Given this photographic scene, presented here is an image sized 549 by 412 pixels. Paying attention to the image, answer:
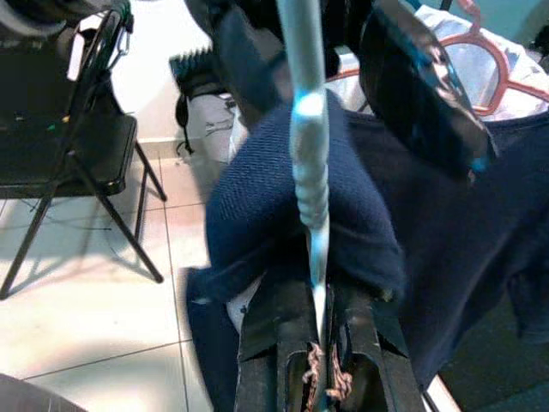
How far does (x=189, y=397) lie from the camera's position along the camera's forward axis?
2.677ft

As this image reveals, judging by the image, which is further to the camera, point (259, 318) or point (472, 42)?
point (472, 42)

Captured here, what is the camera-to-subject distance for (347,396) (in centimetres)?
6.5

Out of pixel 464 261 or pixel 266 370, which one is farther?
pixel 464 261

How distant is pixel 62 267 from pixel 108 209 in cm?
33.4

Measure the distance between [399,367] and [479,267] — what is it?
354 millimetres

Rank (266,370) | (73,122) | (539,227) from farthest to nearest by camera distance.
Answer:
(73,122) → (539,227) → (266,370)

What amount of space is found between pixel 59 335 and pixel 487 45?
1080 millimetres

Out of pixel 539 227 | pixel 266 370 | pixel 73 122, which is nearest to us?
pixel 266 370

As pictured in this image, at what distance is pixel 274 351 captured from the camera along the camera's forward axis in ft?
0.211

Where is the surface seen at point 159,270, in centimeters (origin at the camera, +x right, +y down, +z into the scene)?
(-35.5, 21.2, 105.8)

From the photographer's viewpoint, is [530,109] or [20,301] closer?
[530,109]

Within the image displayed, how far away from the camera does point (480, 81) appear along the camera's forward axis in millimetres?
349

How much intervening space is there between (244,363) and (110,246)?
117.8cm

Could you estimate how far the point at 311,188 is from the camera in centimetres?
6.9

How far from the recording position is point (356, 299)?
7.4 centimetres

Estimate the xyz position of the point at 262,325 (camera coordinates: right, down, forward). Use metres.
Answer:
(-0.003, 0.025, 0.069)

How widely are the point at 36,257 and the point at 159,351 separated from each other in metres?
0.525

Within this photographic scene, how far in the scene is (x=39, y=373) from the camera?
83.9 cm

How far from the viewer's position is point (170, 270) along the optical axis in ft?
3.472

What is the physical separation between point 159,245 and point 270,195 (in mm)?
1130

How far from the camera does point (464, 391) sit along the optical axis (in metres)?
0.827

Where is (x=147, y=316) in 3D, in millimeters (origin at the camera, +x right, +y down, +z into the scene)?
(-349, 313, 941)
